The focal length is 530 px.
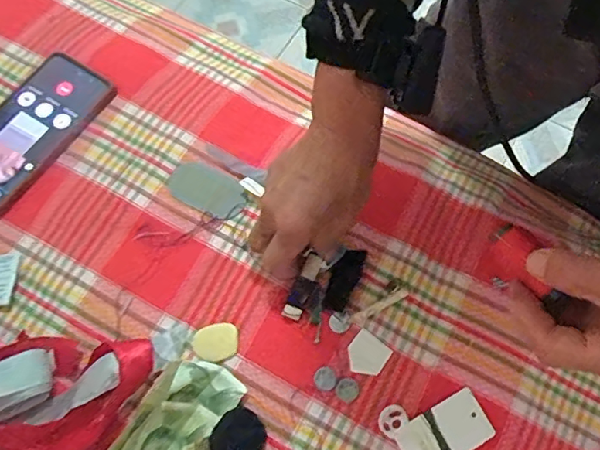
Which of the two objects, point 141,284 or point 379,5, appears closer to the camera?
point 379,5

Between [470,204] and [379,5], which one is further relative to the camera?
[470,204]

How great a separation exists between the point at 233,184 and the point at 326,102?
15.4 centimetres

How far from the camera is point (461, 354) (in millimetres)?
422

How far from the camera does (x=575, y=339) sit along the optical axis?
0.277 metres

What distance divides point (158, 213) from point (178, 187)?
0.029 m

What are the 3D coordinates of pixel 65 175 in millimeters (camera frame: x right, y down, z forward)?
(-213, -47, 533)

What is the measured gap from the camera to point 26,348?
0.474m

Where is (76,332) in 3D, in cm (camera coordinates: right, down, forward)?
(-18.3, 9.0, 48.2)

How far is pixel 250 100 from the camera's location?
21.72 inches

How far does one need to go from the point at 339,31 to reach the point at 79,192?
30.3cm

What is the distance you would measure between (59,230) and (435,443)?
1.232ft

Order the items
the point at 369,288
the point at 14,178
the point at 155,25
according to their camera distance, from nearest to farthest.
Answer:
the point at 369,288, the point at 14,178, the point at 155,25

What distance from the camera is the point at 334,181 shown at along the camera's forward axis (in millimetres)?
386

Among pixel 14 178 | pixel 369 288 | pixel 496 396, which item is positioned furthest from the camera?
pixel 14 178

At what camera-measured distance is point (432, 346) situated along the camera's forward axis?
1.409 feet

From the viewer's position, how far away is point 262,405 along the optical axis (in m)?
0.440

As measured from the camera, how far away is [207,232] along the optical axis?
49.3cm

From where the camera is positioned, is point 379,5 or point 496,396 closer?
point 379,5

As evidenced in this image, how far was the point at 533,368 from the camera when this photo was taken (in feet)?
1.353

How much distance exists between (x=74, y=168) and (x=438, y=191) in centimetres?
34.1

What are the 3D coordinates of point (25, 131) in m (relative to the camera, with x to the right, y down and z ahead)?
(-0.254, -0.089, 0.547)

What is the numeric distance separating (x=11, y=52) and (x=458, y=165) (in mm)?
463
